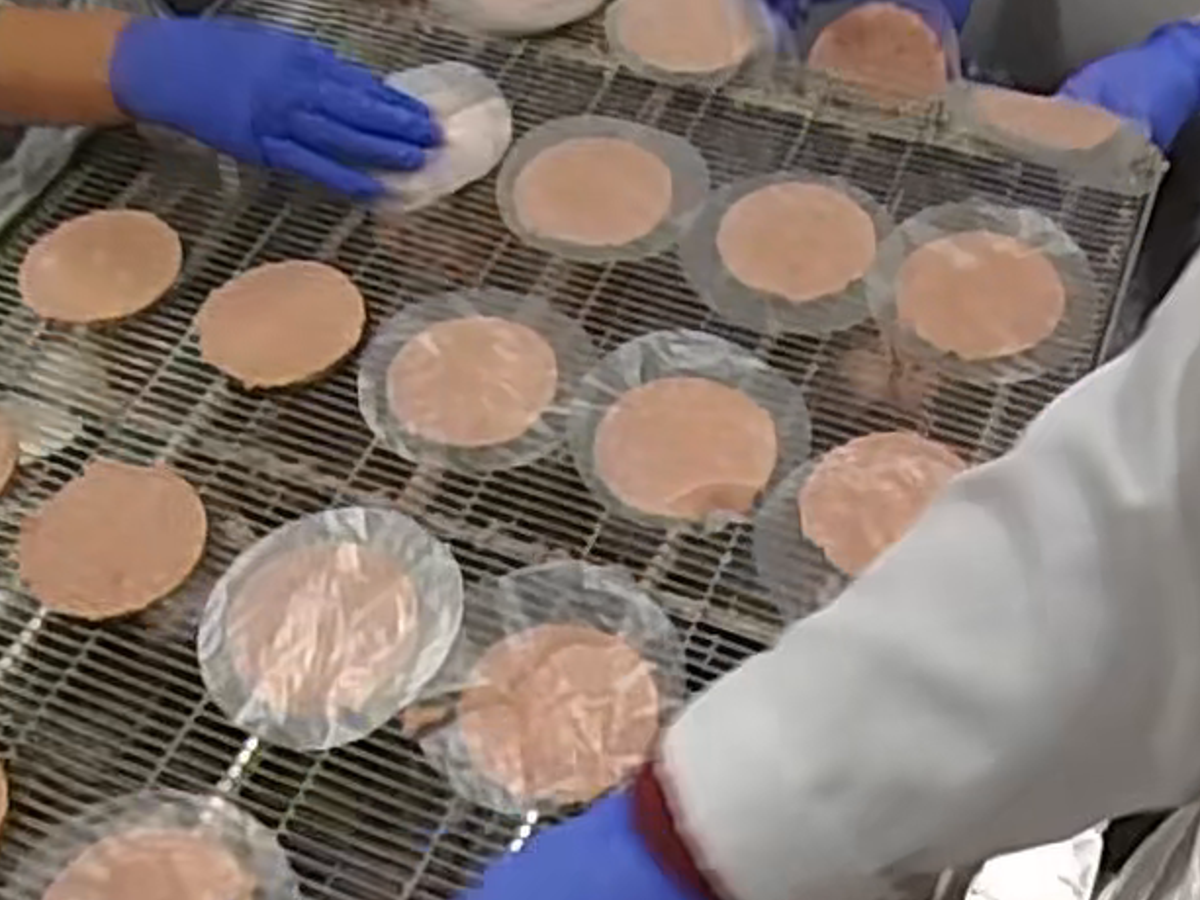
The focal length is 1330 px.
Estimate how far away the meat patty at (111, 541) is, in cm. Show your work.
Opposite edges: (16, 542), (206, 542)
Actual span ≈ 9.2 cm
Apparent span = 206 − 16 = 190 px
Depth = focal length × actual span / apparent span = 1330 × 9.2 / 190 = 64.4 cm
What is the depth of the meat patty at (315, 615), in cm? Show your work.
Opposite edges: (197, 630), (461, 628)
Actual span ≈ 12.2 cm
Apparent span = √((461 − 197)² + (630 − 628)²) = 264 px
Depth = focal length × actual span / apparent span = 1330 × 12.2 / 264 = 61.5 cm
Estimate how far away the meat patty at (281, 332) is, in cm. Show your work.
Opposite edges: (195, 324), (367, 324)
Actual span ≈ 9.2 cm
Apparent span = 367 − 195 = 172 px
Depth = focal length × actual span / apparent span = 1330 × 9.2 / 172 = 71.1 cm
